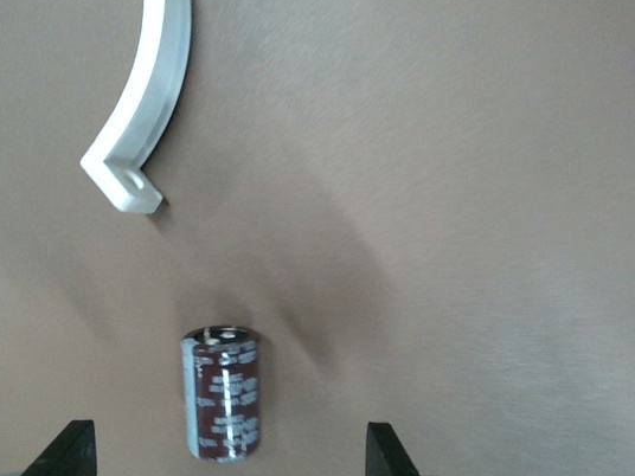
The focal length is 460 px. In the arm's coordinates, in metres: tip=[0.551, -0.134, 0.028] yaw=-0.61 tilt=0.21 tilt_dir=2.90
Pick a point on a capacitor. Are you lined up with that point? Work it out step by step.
Capacitor: at (223, 393)
Where the gripper would land: (236, 435)
Gap right in the image ≈ -0.004 m
Gap up in the image ≈ 0.017 m
Image right, in the arm's axes = (cos(yaw), sin(yaw)) = (cos(-0.61), sin(-0.61)) = (0.820, -0.573)
Image up, in the arm's axes = (-sin(yaw), cos(yaw)) = (0.573, 0.820)
Move = gap right × image right + gap up × image up = -0.004 × (0.820, -0.573) + 0.017 × (0.573, 0.820) = (0.006, 0.016) m
Target = tip + move = (0.551, -0.134) + (0.006, 0.016) = (0.557, -0.118) m
Length of the move = √(0.006² + 0.016²) = 0.017 m
Lined up (within 0.02 m)? 0.017 < 0.02, so yes
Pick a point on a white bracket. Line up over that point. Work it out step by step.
White bracket: at (155, 90)
Where the gripper would land: (236, 435)
Gap right in the image ≈ -0.027 m
Gap up in the image ≈ 0.126 m
Image right, in the arm's axes = (cos(yaw), sin(yaw)) = (cos(-0.61), sin(-0.61)) = (0.820, -0.573)
Image up, in the arm's axes = (-sin(yaw), cos(yaw)) = (0.573, 0.820)
Move = gap right × image right + gap up × image up = -0.027 × (0.820, -0.573) + 0.126 × (0.573, 0.820) = (0.050, 0.119) m
Target = tip + move = (0.551, -0.134) + (0.050, 0.119) = (0.601, -0.015) m
Length of the move = √(0.050² + 0.119²) = 0.129 m
Already lined up (within 0.02 m)? 0.129 ≥ 0.02, so no
